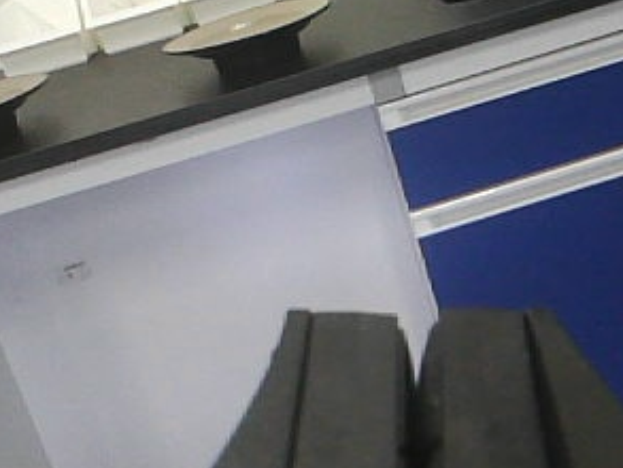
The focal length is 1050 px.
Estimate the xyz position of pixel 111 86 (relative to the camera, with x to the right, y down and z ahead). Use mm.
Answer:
(-275, -206, 1484)

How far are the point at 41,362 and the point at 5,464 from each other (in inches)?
6.86

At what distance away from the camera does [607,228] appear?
1327 millimetres

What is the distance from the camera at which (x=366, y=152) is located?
1.661 metres

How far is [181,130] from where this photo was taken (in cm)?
125.2

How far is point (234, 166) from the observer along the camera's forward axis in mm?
1666

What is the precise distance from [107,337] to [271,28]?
69.9cm

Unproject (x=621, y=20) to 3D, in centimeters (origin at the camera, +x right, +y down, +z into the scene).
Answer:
(37.4, -25.6, 122.7)

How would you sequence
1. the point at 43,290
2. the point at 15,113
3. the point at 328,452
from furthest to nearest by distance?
the point at 43,290
the point at 15,113
the point at 328,452

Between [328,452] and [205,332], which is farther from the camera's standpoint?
[205,332]

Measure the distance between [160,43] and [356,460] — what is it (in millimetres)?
1680

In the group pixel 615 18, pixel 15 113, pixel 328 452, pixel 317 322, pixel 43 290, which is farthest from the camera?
pixel 43 290

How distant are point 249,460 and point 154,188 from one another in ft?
5.259

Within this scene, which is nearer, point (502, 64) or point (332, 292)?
point (502, 64)

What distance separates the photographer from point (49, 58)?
5.759 feet

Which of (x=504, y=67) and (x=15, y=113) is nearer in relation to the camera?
(x=504, y=67)

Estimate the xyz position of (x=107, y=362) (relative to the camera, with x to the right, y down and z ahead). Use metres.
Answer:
(-0.322, 0.201, 1.776)

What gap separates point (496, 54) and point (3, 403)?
0.948m

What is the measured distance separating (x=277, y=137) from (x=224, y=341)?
0.353m

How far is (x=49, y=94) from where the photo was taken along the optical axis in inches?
61.62

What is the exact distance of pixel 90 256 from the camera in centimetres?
171.2

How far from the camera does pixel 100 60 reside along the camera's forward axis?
1716 mm

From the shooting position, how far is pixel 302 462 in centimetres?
9.2
